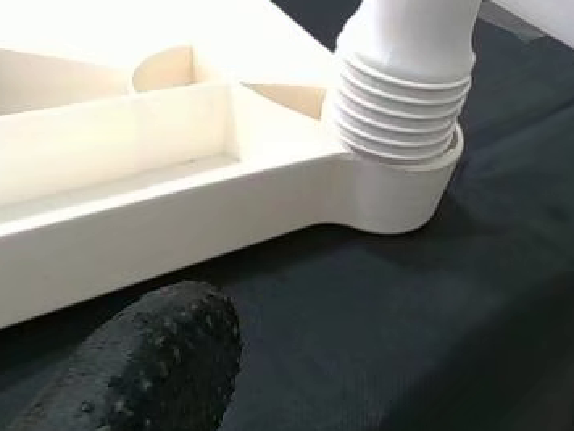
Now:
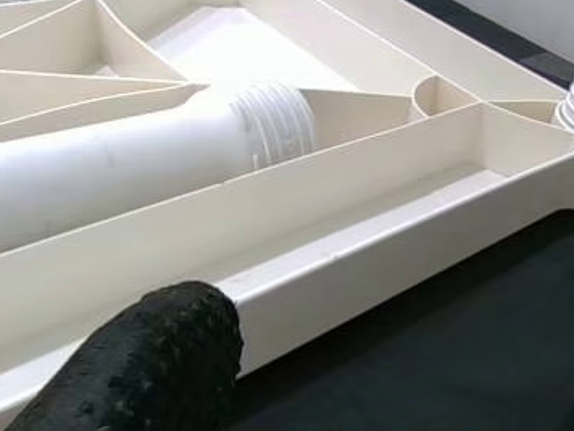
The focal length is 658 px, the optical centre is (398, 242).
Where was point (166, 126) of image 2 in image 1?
out of view
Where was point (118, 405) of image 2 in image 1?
on the gripper
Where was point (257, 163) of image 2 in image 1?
out of view
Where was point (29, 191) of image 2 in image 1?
out of view
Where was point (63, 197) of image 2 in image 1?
out of view
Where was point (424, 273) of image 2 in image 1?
[45, 295]
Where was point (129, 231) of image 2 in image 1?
out of view
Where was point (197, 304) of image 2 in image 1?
on the gripper
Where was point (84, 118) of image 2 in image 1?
out of view
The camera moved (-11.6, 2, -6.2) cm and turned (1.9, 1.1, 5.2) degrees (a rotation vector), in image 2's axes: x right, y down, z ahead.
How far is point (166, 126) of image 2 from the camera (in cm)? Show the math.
Same point in image 1: out of view, so can't triangulate
Depth by eye ≈ 22.7 cm
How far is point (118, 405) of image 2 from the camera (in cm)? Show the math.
Same point in image 1: it moves with the camera, so can't triangulate
Depth by eye ≈ 6.6 cm
